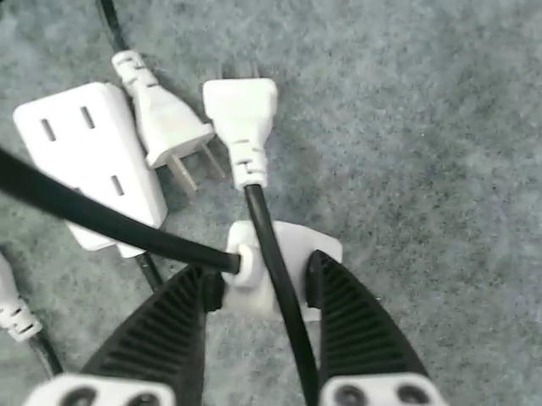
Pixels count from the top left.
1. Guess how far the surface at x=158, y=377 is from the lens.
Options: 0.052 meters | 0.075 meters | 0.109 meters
0.075 meters
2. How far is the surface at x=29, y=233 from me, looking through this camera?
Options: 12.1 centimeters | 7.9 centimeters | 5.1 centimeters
12.1 centimeters
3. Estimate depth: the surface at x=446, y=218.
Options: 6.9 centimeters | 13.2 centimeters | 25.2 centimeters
13.2 centimeters
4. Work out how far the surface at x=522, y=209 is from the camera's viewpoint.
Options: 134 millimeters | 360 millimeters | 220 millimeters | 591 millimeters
134 millimeters
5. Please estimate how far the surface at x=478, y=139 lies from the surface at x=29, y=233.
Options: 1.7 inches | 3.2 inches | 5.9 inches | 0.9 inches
5.9 inches
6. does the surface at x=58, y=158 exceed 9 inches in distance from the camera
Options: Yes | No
No
